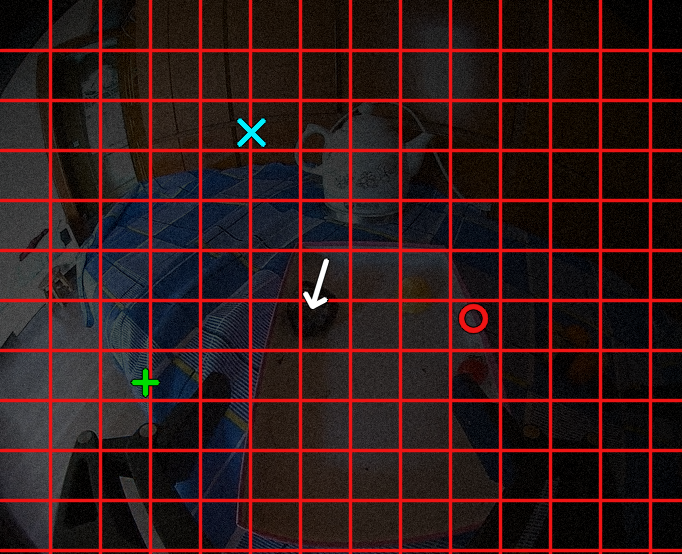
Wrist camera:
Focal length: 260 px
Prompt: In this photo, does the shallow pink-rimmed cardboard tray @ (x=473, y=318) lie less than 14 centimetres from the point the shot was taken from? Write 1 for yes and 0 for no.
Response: 0

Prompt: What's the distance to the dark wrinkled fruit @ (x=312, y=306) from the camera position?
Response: 23.7 centimetres

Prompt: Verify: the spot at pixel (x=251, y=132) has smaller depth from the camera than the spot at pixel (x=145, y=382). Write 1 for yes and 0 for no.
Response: 0

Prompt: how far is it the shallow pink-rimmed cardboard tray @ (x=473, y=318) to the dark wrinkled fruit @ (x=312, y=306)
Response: 15.3 centimetres

